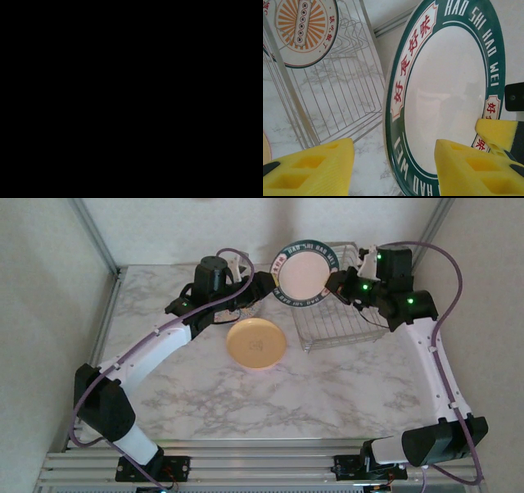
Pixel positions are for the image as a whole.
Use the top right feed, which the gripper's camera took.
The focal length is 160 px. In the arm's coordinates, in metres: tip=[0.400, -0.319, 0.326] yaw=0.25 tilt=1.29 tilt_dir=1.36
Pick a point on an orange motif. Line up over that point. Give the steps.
Orange motif: at (301, 27)
Spot straight below the gripper: (394, 147)
Offset right in the picture ≈ -0.015 m
Offset up in the picture ≈ 0.239 m
Picture right, in the arm's axes = (cos(yaw), sin(yaw)) = (cos(0.25), sin(0.25)) = (0.969, 0.247)
Picture up, in the arm's axes = (-sin(yaw), cos(yaw)) = (-0.247, 0.969)
Move = offset right × picture right + offset up × picture up = -0.015 × (0.969, 0.247) + 0.239 × (-0.247, 0.969) = (-0.074, 0.228) m
Target = tip + move = (0.400, -0.319) + (-0.074, 0.228) = (0.326, -0.091) m
Distance to move = √((-0.074)² + 0.228²) = 0.240 m
Lined up to begin with (within 0.02 m)? 0.240 ≥ 0.02, so no
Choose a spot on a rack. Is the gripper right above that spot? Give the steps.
Rack: at (345, 94)
Spot straight below the gripper: (394, 147)
Offset right in the picture ≈ 0.193 m, after correcting for the viewing angle (in raw pixels, the point is left of the landing spot)
Offset up in the picture ≈ 0.229 m
Picture right, in the arm's axes = (cos(yaw), sin(yaw)) = (cos(0.25), sin(0.25)) = (0.969, 0.247)
Picture up, in the arm's axes = (-sin(yaw), cos(yaw)) = (-0.247, 0.969)
Move = offset right × picture right + offset up × picture up = 0.193 × (0.969, 0.247) + 0.229 × (-0.247, 0.969) = (0.130, 0.270) m
Target = tip + move = (0.400, -0.319) + (0.130, 0.270) = (0.530, -0.049) m
Distance to move = √(0.130² + 0.270²) = 0.300 m
Lined up (within 0.02 m)? 0.300 ≥ 0.02, so no
